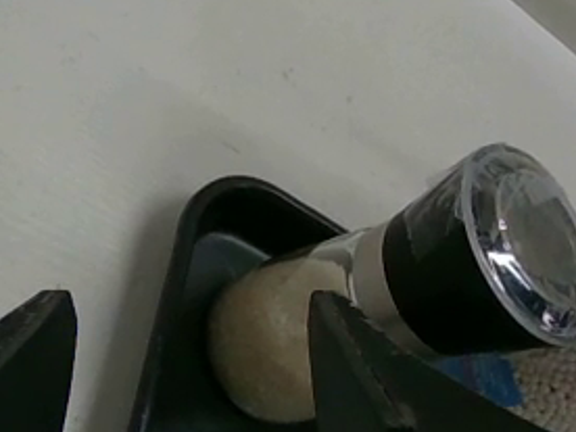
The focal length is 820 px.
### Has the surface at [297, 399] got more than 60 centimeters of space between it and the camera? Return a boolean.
false

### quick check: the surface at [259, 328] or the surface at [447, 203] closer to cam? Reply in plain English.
The surface at [447, 203], I think.

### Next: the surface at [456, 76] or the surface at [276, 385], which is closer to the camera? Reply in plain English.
The surface at [276, 385], by the look of it.

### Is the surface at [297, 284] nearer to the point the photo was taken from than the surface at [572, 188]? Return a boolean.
true

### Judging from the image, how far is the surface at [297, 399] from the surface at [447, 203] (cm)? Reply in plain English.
It's about 10.0 centimeters.

